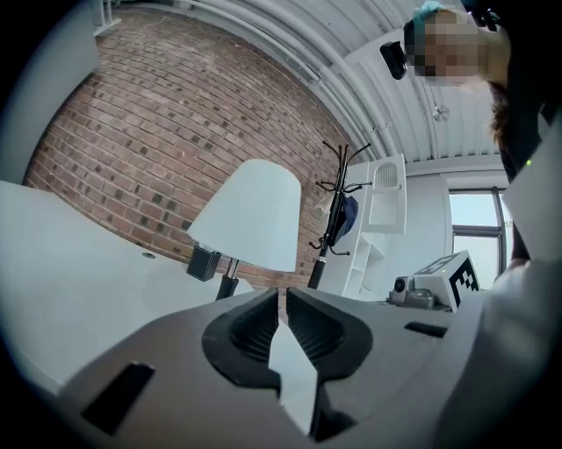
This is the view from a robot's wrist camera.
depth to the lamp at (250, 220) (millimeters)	175
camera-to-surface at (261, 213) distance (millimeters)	183
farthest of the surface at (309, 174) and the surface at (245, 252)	surface at (309, 174)
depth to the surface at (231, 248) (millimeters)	155
